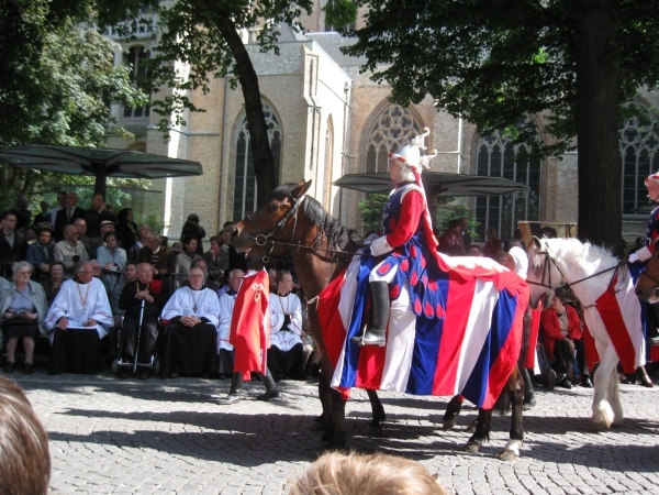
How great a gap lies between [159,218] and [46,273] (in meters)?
14.4

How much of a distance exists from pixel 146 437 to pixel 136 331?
429 centimetres

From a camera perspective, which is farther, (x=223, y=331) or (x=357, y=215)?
(x=357, y=215)

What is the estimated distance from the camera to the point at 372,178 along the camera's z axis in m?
16.5

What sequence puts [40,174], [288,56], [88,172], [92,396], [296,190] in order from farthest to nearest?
[288,56], [40,174], [88,172], [92,396], [296,190]

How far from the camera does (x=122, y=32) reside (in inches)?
591

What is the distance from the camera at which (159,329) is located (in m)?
11.3

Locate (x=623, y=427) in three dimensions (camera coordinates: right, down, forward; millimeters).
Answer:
(3329, 2035, 8148)

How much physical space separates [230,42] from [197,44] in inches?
83.9

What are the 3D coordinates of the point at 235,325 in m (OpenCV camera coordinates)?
(-1.17, 0.97, 8.99)

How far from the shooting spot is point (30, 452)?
4.85ft

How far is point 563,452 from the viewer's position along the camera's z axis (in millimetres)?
6840

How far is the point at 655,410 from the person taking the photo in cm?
936

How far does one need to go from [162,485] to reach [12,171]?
25.7m

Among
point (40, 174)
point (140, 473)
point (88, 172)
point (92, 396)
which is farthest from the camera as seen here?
point (40, 174)

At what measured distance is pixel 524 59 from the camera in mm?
15086

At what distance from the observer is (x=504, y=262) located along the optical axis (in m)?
8.05

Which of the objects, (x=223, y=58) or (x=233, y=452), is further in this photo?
(x=223, y=58)

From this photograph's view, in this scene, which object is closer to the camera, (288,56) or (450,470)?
(450,470)

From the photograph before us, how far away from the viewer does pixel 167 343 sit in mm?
11141

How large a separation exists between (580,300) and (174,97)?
416 inches

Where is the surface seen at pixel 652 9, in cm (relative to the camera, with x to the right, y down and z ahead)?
(537, -395, 1195)

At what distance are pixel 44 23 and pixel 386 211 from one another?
44.5 ft
